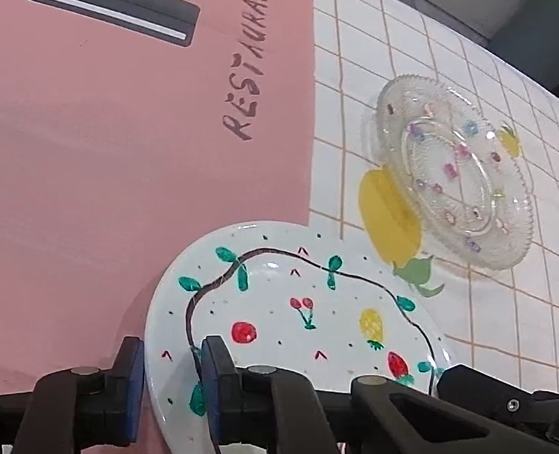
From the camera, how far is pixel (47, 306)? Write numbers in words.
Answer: seven inches
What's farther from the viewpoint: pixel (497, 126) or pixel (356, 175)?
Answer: pixel (497, 126)
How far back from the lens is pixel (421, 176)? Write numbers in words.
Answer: thirteen inches
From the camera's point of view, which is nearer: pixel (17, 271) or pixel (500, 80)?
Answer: pixel (17, 271)
